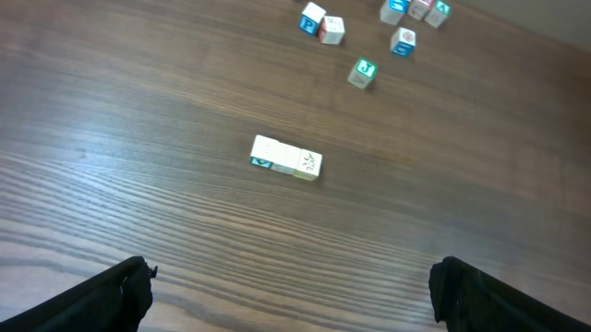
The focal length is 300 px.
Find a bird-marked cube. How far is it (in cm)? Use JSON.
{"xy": [403, 42], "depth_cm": 50.0}
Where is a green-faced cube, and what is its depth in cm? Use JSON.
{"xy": [438, 15], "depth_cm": 55.0}
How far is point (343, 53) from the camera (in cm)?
49.5
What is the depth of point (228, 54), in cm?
44.1
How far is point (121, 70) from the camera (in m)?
0.394
